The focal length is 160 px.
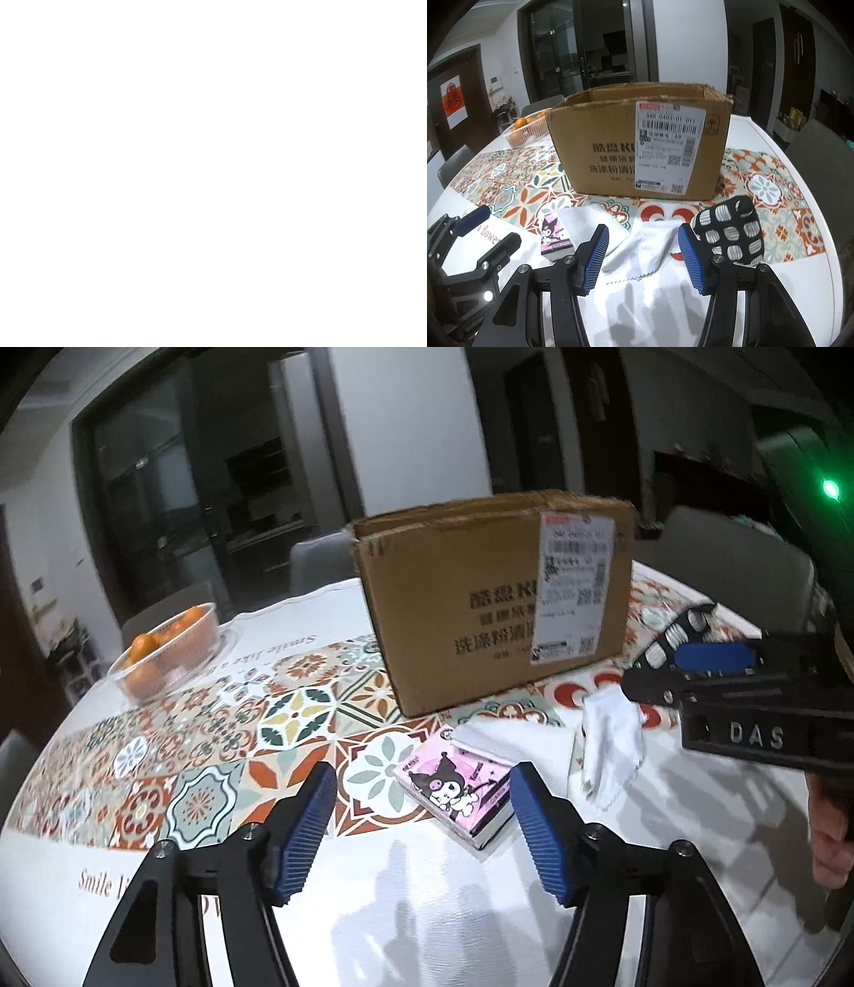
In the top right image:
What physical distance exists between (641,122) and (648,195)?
11.4 centimetres

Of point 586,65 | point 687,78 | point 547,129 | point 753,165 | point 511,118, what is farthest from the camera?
point 511,118

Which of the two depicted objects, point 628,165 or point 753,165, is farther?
point 753,165

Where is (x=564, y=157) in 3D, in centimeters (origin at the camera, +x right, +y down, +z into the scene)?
(-11.4, -3.9, 21.8)

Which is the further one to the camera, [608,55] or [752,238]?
[608,55]

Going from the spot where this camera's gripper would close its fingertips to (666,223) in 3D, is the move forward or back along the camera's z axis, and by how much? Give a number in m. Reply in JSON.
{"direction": "forward", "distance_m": 0.078}

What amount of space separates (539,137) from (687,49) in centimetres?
123.7

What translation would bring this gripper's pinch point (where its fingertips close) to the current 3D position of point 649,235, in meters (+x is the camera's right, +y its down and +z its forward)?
(0.006, 0.019, 0.044)

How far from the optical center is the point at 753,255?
13.5 centimetres

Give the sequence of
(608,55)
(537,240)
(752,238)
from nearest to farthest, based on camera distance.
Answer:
(752,238) → (537,240) → (608,55)

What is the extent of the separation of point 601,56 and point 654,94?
12.646ft

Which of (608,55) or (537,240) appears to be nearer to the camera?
(537,240)

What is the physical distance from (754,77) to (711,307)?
12.179 ft

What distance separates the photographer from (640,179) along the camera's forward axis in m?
0.23

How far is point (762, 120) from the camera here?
2153 millimetres

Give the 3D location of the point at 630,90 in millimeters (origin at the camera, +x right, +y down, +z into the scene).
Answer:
(-22, -173, 270)

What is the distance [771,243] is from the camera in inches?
6.55

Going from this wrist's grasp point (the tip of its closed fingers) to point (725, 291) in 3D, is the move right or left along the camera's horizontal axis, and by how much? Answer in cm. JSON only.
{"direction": "right", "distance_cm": 3.4}

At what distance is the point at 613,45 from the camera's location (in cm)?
258.0

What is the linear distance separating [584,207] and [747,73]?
3789 mm

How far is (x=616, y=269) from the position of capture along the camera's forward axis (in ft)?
0.56

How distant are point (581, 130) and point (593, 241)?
0.469 ft

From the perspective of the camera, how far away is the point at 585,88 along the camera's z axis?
4.642 feet

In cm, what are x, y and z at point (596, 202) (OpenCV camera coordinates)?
(-7.4, 3.0, 25.5)

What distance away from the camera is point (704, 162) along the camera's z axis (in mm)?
190

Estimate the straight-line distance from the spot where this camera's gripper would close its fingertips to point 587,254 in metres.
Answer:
0.06

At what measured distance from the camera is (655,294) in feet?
0.48
